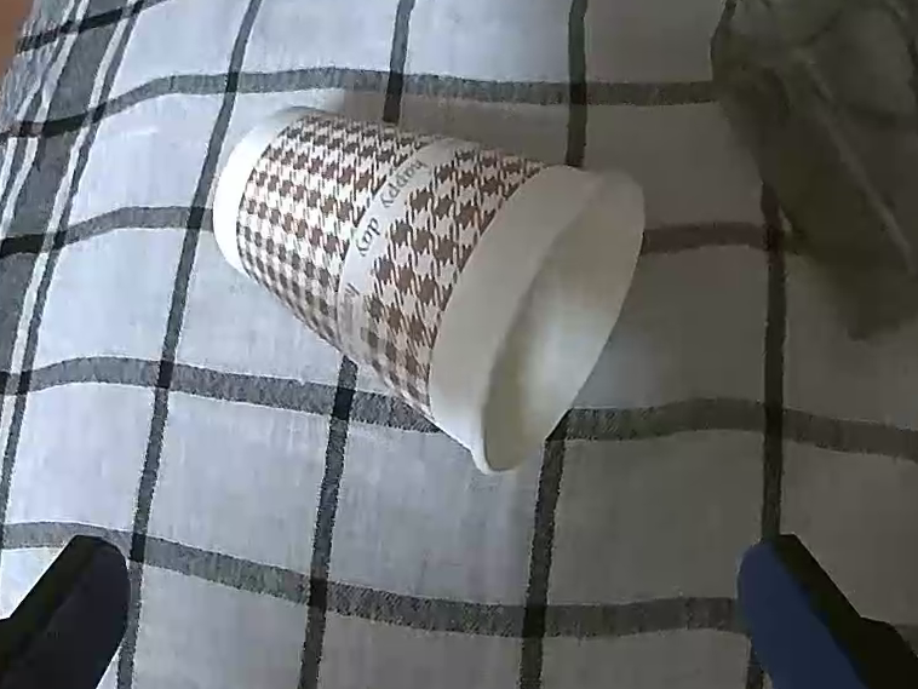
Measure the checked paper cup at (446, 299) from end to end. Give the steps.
True span ≈ 10.4 cm
Edges: (222, 250), (609, 335)
Span in the image = √((609 − 222)² + (335 − 250)²) = 396 px
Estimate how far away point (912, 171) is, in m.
0.148
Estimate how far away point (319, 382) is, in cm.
20.9
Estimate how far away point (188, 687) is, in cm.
18.8
